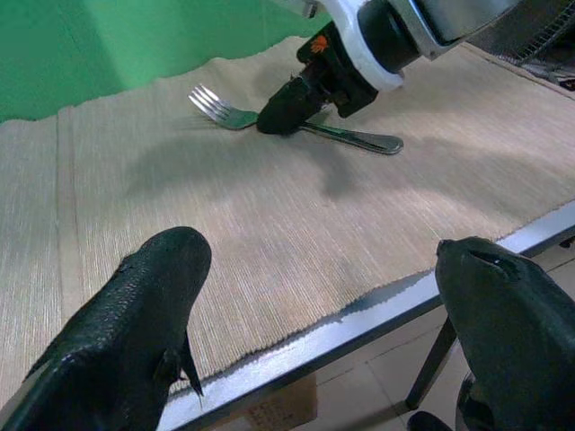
Depth estimate for the handle located at (354, 137), please.
[a] 8.0 cm
[b] 29.2 cm
[c] 15.3 cm
[d] 55.7 cm
b
Tell me the distance between the camera and pixel (143, 73).
[a] 19.7 cm
[b] 38.0 cm
b
Find the depth of pixel (272, 265).
[a] 54.7 cm
[b] 22.7 cm
[c] 35.2 cm
b
how far past pixel (89, 339) is pixel (511, 136), depth-wise
[a] 22.6 cm
[b] 76.5 cm
[c] 140.7 cm
[d] 41.6 cm
a
